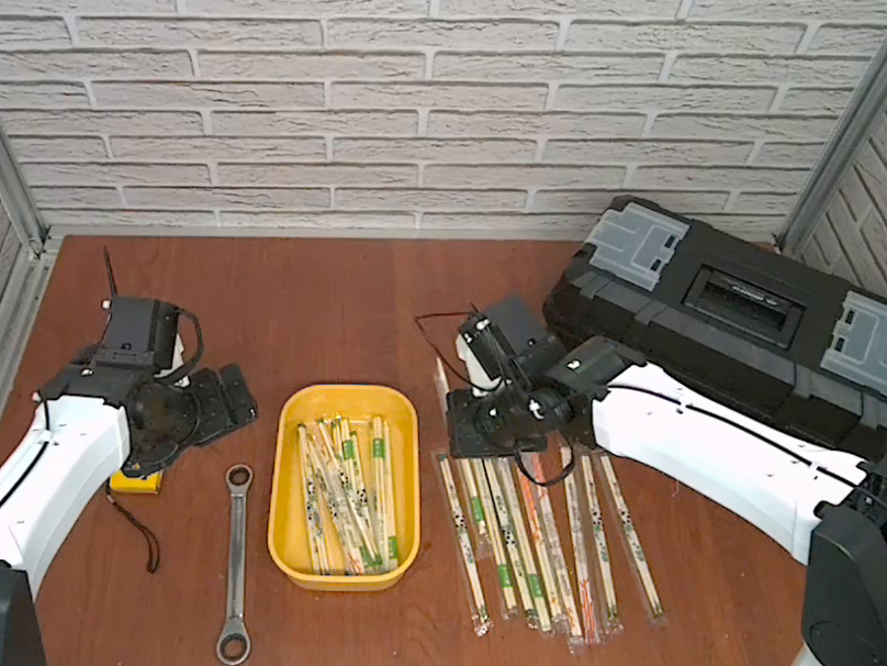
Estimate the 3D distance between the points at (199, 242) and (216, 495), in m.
0.432
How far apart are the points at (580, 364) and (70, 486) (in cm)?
39.2
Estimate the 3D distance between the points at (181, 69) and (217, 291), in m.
0.314
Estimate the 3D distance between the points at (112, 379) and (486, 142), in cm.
70.2
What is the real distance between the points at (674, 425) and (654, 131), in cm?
68.6
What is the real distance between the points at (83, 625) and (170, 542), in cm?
12.3
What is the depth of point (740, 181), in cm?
119.5
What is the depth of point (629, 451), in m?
0.601
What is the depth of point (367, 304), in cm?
115.9
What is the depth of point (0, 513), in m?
0.490
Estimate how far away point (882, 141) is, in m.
1.067
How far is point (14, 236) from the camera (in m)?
1.222
